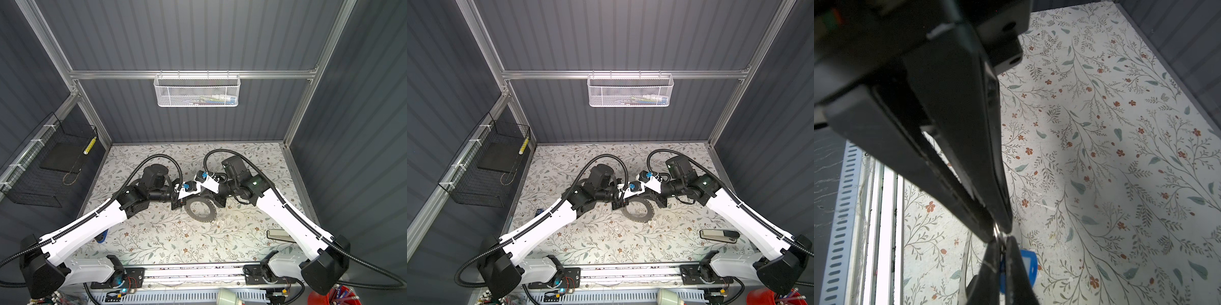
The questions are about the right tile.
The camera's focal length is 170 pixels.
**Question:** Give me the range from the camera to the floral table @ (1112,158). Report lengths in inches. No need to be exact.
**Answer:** roughly 15 in

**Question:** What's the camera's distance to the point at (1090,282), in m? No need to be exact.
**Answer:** roughly 0.30 m

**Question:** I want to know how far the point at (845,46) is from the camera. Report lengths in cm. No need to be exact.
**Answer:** roughly 4 cm

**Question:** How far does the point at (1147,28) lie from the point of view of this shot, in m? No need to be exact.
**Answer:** roughly 0.57 m

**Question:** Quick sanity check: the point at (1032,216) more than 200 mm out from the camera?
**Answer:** yes

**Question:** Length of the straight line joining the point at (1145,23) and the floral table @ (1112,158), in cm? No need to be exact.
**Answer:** roughly 48 cm

